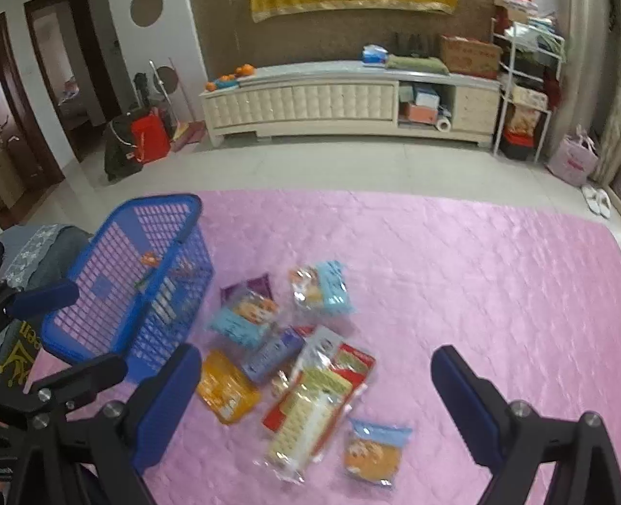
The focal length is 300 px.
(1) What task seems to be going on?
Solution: Sorting snacks with a basket
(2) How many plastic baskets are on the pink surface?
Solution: One basket
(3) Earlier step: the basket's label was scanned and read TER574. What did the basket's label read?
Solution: The basket's label read TER574.
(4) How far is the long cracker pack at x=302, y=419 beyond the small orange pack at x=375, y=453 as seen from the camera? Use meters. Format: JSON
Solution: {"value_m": 0.039}
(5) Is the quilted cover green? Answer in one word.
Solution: No
